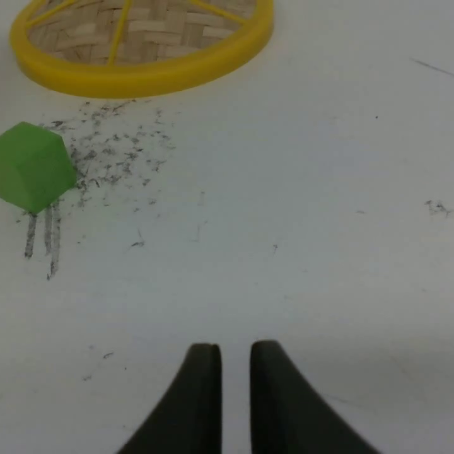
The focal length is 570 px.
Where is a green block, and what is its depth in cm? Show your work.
Pixel: (30, 171)
Opposite edges: (6, 131), (52, 202)
Apparent span = √((52 - 6)² + (202 - 131)²) = 85 px
Physical span ≈ 4.7 cm
Distance from the camera = focal length × physical span / apparent span = 570 × 4.7 / 85 = 31.5 cm
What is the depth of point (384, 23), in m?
0.458
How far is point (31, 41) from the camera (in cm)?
44.9
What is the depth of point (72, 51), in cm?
42.6
